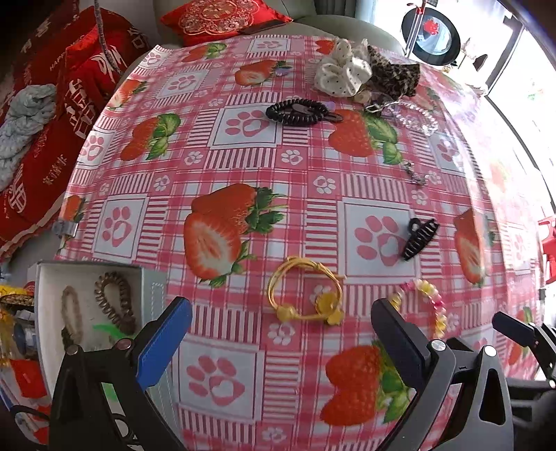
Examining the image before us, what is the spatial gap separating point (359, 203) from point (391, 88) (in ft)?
0.618

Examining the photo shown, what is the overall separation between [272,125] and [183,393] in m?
0.265

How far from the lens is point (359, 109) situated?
8.30 inches

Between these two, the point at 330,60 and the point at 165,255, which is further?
the point at 330,60

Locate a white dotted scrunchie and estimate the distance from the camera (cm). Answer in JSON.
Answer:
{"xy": [341, 73], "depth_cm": 19.4}

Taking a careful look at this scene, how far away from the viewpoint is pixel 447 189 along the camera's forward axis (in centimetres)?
17.7

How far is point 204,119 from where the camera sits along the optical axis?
0.689 ft

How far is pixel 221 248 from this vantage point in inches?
6.47

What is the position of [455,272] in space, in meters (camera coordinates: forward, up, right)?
(0.151, -0.034, 0.165)

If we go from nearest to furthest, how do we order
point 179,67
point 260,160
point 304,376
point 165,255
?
point 304,376, point 165,255, point 260,160, point 179,67

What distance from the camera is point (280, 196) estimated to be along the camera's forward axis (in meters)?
0.176

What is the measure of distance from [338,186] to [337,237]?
4.6 centimetres

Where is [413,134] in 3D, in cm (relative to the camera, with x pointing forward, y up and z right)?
(19.9, 12.3, 15.8)

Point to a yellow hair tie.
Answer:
(306, 291)

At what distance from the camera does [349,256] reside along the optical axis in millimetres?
160

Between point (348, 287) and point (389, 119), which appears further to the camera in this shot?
point (389, 119)

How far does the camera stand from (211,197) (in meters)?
0.178

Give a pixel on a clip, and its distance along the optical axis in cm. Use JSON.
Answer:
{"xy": [297, 112], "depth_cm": 19.7}

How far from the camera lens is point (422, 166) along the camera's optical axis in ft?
0.608

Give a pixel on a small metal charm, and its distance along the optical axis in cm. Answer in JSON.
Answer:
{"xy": [415, 175], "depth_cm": 18.0}

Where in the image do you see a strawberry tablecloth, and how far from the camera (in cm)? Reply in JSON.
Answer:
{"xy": [243, 156], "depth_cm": 18.9}

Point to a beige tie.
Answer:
[71, 312]

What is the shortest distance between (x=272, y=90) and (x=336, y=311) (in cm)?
25.5
